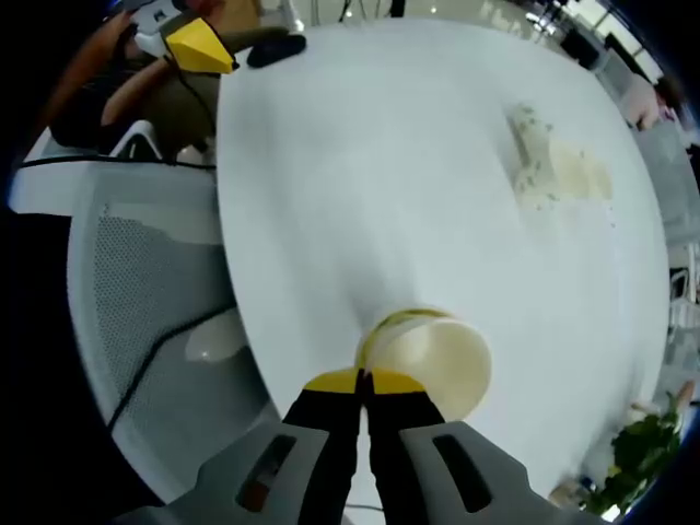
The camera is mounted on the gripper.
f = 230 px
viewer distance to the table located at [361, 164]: 222 mm
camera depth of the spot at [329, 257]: 216 mm
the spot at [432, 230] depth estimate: 218 mm
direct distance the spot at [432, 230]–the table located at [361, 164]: 98 mm
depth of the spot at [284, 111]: 227 mm
